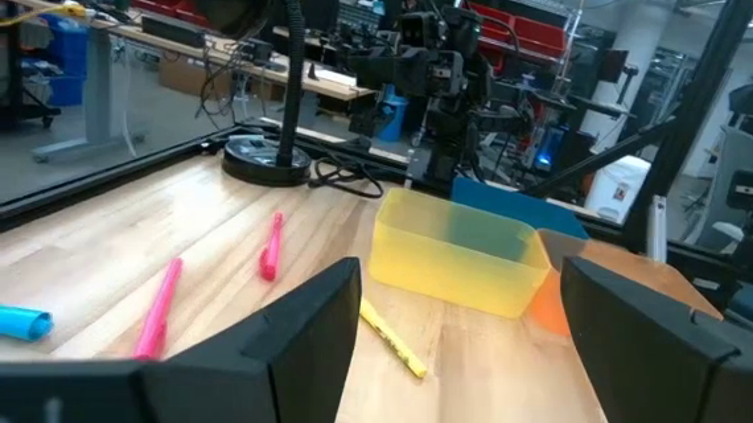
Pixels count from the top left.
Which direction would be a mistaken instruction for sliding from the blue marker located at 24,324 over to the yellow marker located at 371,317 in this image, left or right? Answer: left
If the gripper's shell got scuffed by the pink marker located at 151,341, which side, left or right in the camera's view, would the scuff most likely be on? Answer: left
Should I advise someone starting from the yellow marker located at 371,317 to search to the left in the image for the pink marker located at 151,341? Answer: yes
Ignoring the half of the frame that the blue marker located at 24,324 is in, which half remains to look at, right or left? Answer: right
